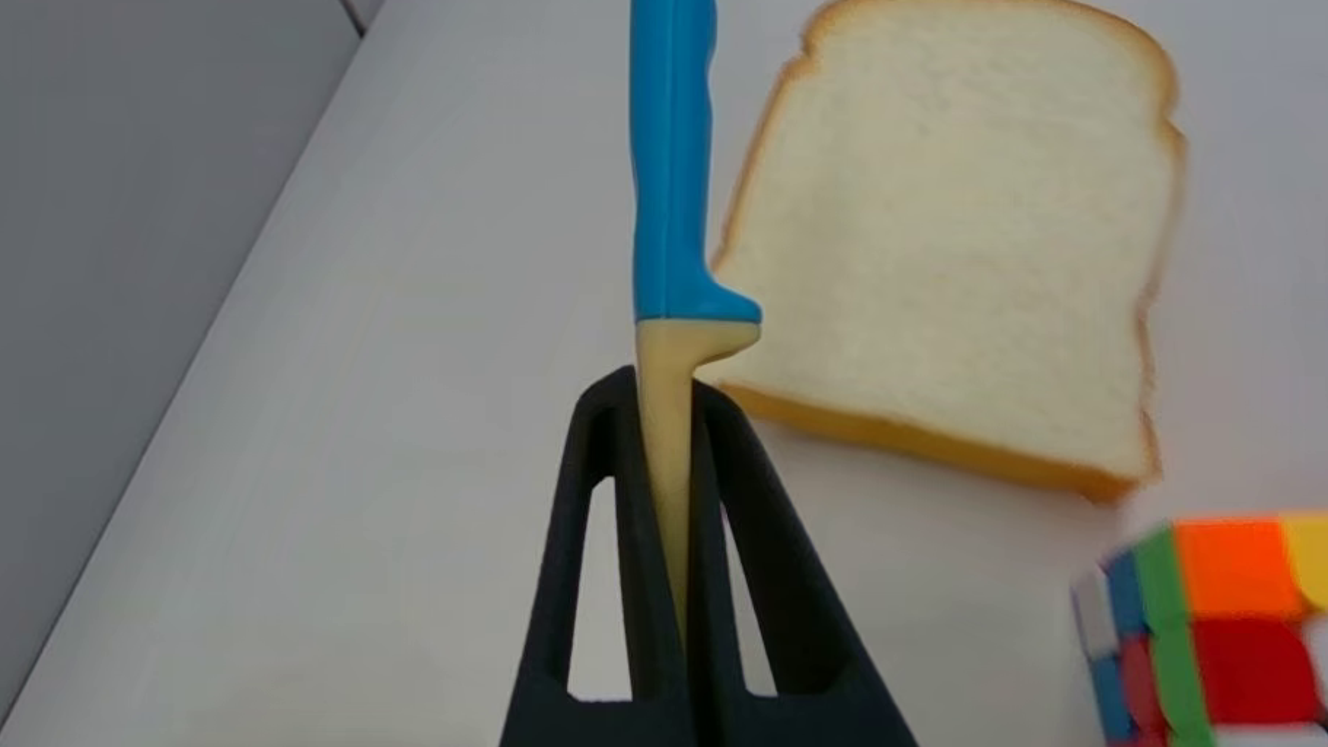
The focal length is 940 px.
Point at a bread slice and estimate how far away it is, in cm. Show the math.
Position in the image: (958, 223)
Opposite edges: (743, 171), (1160, 268)
Apparent size = sqrt((1160 - 743)^2 + (268 - 171)^2) = 428 px
Actual size: about 10.2 cm
Depth = focal length * actual size / apparent size = 940 * 10.2 / 428 = 22.4 cm
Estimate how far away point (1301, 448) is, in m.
0.227
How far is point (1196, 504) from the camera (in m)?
0.227
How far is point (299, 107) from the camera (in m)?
0.316
